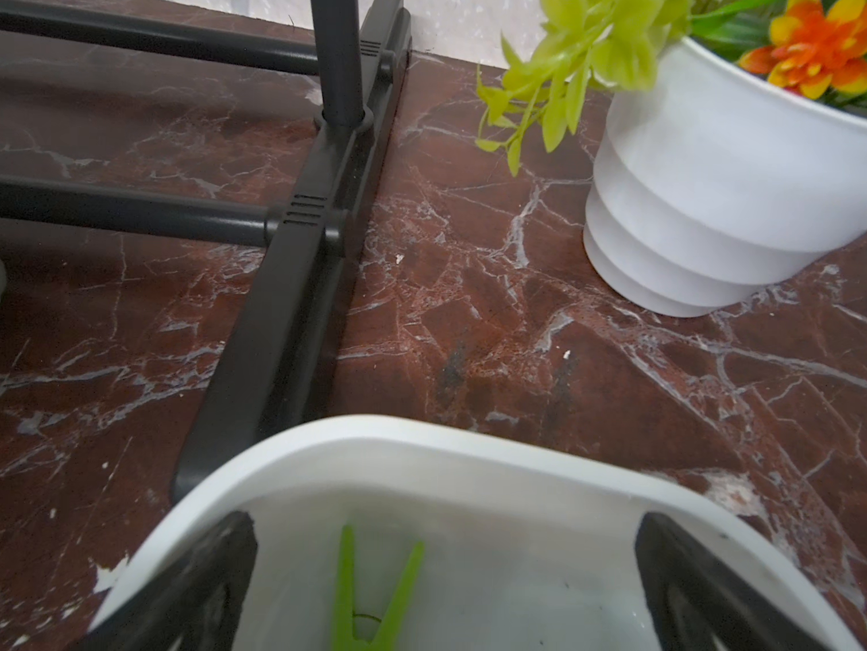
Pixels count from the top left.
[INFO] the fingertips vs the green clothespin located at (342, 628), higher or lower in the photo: higher
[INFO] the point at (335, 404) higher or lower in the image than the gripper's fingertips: higher
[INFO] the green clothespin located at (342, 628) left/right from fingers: 3.1cm left
